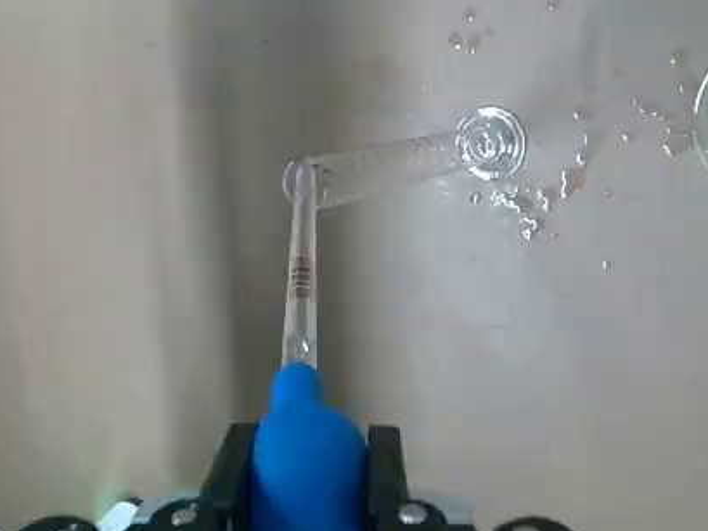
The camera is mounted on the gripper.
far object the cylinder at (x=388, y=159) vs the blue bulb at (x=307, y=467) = the cylinder
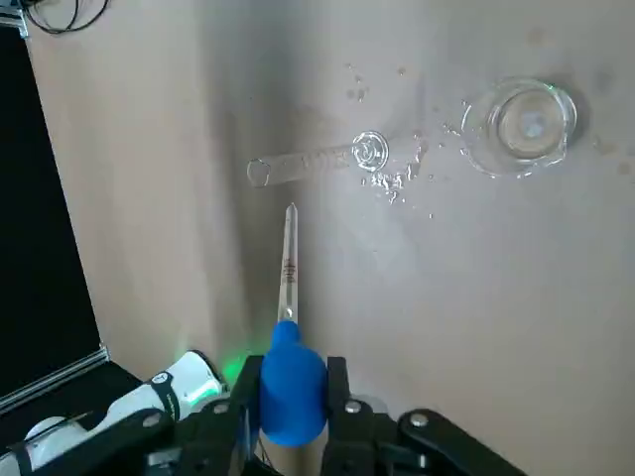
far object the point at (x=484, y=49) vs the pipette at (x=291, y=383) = the point at (x=484, y=49)
